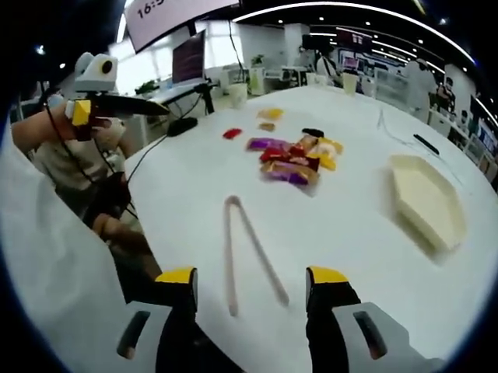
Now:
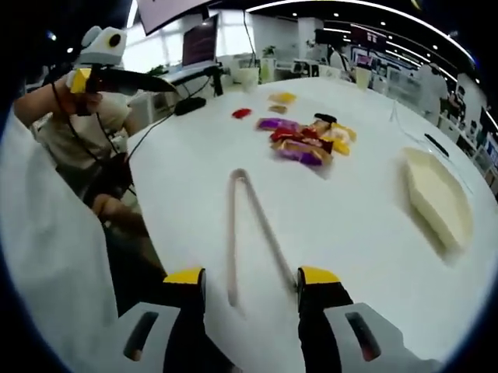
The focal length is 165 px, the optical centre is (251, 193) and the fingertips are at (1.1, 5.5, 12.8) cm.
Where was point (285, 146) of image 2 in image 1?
[274, 168]
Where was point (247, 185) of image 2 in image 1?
[241, 211]
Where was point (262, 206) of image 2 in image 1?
[255, 230]
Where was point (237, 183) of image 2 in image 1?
[232, 209]
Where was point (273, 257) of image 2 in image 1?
[268, 277]
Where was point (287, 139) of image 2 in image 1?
[275, 160]
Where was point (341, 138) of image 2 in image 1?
[327, 153]
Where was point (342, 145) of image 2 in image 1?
[329, 160]
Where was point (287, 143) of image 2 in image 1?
[275, 165]
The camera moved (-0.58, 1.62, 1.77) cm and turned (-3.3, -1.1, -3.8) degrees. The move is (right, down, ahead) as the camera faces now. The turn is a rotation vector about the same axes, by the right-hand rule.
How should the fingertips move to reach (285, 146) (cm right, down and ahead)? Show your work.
In image 1: (274, 168)
Lens distortion: too large to triangulate
Estimated depth ≈ 21.0 cm
Right of the camera ≈ 4.5 cm
Down from the camera ≈ -6.2 cm
From the fingertips = (right, down, depth) − fingertips = (4.5, -6.2, 21.0) − (1.1, 5.5, 12.8) = (3.4, -11.7, 8.2) cm
Would the fingertips close on that exact spot? no
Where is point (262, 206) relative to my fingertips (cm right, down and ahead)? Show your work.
In image 1: (255, 230)
Lens distortion: too large to triangulate
Estimated depth ≈ 17.1 cm
Right of the camera = (x − centre x) × depth ÷ focal length = (262 − 251) × 17.1 ÷ 165 = 1.1 cm
Down from the camera = (y − centre y) × depth ÷ focal length = (206 − 193) × 17.1 ÷ 165 = 1.3 cm
From the fingertips = (right, down, depth) − fingertips = (1.1, 1.3, 17.1) − (1.1, 5.5, 12.8) = (0.0, -4.2, 4.3) cm
Would the fingertips close on that exact spot? no
